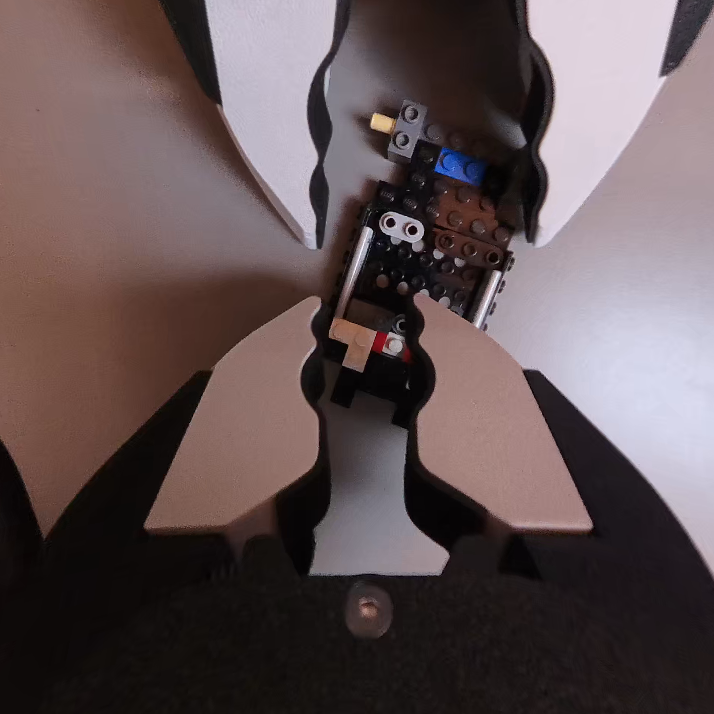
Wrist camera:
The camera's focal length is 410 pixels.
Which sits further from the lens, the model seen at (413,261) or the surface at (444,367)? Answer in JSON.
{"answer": "model seen at (413,261)"}
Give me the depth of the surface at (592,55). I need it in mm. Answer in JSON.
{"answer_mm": 75}
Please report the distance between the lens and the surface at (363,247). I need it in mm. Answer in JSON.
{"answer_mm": 136}
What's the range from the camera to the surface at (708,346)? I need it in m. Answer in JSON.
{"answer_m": 0.14}
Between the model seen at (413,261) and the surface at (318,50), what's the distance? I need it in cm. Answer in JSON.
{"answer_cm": 7}
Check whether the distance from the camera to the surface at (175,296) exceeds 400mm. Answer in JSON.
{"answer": false}
